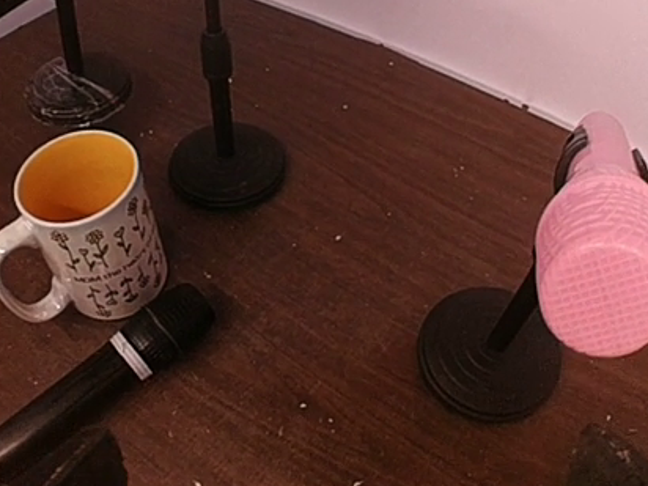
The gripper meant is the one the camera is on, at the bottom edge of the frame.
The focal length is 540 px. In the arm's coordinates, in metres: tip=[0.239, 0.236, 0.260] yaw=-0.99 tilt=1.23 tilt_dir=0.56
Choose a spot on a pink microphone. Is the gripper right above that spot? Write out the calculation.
Pink microphone: at (606, 238)
Where the gripper would land: below the image
Offset right in the image ≈ 0.063 m
Offset up in the image ≈ 0.046 m
Image right, in the arm's axes = (cos(yaw), sin(yaw)) = (cos(-0.99), sin(-0.99)) = (0.549, -0.836)
Image up, in the arm's axes = (-sin(yaw), cos(yaw)) = (0.836, 0.549)
Move = offset right * image right + offset up * image up = 0.063 * (0.549, -0.836) + 0.046 * (0.836, 0.549) = (0.073, -0.027) m
Target = tip + move = (0.239, 0.236) + (0.073, -0.027) = (0.312, 0.209) m
Distance to move = sqrt(0.073^2 + (-0.027)^2) = 0.078 m
Lined up (within 0.02 m)? 0.078 >= 0.02, so no
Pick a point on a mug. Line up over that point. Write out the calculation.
Mug: at (106, 280)
Where the gripper would land: below the image
Offset right in the image ≈ -0.148 m
Offset up in the image ≈ 0.165 m
Image right, in the arm's axes = (cos(yaw), sin(yaw)) = (cos(-0.99), sin(-0.99)) = (0.549, -0.836)
Image up, in the arm's axes = (-sin(yaw), cos(yaw)) = (0.836, 0.549)
Move = offset right * image right + offset up * image up = -0.148 * (0.549, -0.836) + 0.165 * (0.836, 0.549) = (0.057, 0.214) m
Target = tip + move = (0.239, 0.236) + (0.057, 0.214) = (0.296, 0.450) m
Distance to move = sqrt(0.057^2 + 0.214^2) = 0.221 m
Lined up to begin with (within 0.02 m)? 0.221 >= 0.02, so no
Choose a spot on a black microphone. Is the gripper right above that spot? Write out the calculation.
Black microphone: at (169, 324)
Where the gripper would land: below the image
Offset right in the image ≈ -0.103 m
Offset up in the image ≈ 0.146 m
Image right, in the arm's axes = (cos(yaw), sin(yaw)) = (cos(-0.99), sin(-0.99)) = (0.549, -0.836)
Image up, in the arm's axes = (-sin(yaw), cos(yaw)) = (0.836, 0.549)
Move = offset right * image right + offset up * image up = -0.103 * (0.549, -0.836) + 0.146 * (0.836, 0.549) = (0.066, 0.166) m
Target = tip + move = (0.239, 0.236) + (0.066, 0.166) = (0.305, 0.402) m
Distance to move = sqrt(0.066^2 + 0.166^2) = 0.179 m
Lined up (within 0.02 m)? 0.179 >= 0.02, so no
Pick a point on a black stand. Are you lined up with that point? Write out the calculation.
Black stand: at (228, 165)
Where the gripper would land: below the image
Offset right in the image ≈ -0.088 m
Offset up in the image ≈ 0.326 m
Image right, in the arm's axes = (cos(yaw), sin(yaw)) = (cos(-0.99), sin(-0.99)) = (0.549, -0.836)
Image up, in the arm's axes = (-sin(yaw), cos(yaw)) = (0.836, 0.549)
Move = offset right * image right + offset up * image up = -0.088 * (0.549, -0.836) + 0.326 * (0.836, 0.549) = (0.224, 0.253) m
Target = tip + move = (0.239, 0.236) + (0.224, 0.253) = (0.463, 0.489) m
Distance to move = sqrt(0.224^2 + 0.253^2) = 0.338 m
Lined up (within 0.02 m)? 0.338 >= 0.02, so no
